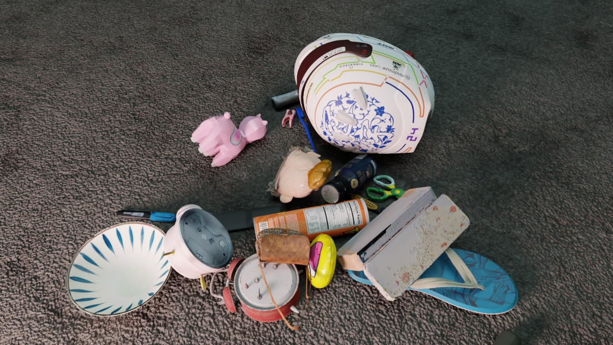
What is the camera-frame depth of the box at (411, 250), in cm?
77.1
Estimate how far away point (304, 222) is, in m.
0.799
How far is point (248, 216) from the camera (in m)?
0.858
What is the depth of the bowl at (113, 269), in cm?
76.6
